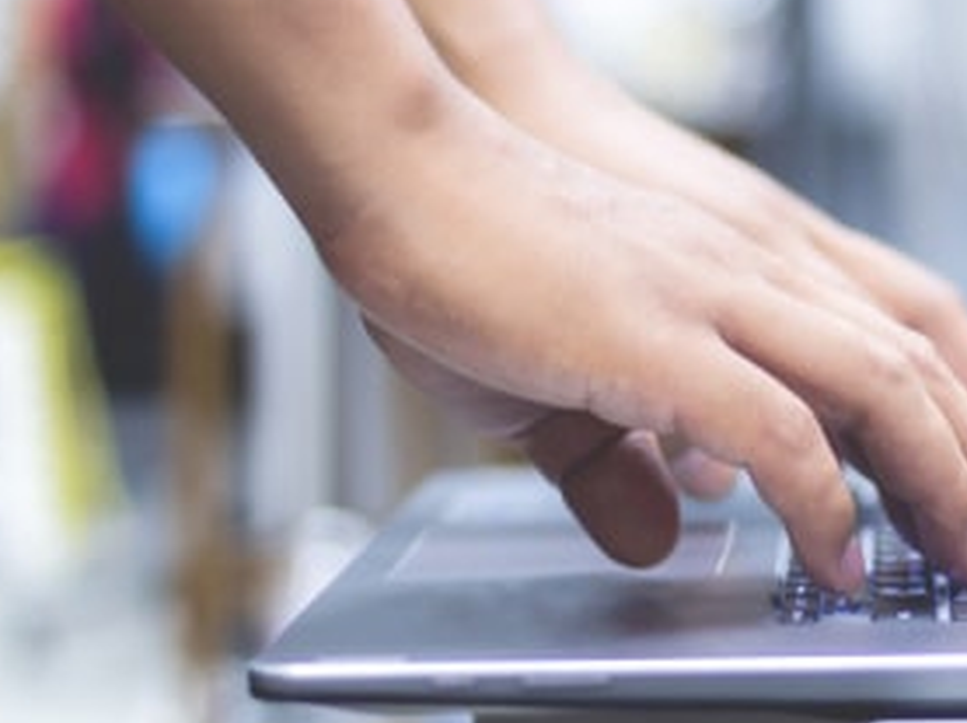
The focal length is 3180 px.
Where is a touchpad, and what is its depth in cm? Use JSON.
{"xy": [546, 553], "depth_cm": 76.6}
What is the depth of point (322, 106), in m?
0.67
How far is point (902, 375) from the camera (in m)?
0.69
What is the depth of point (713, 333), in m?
0.68
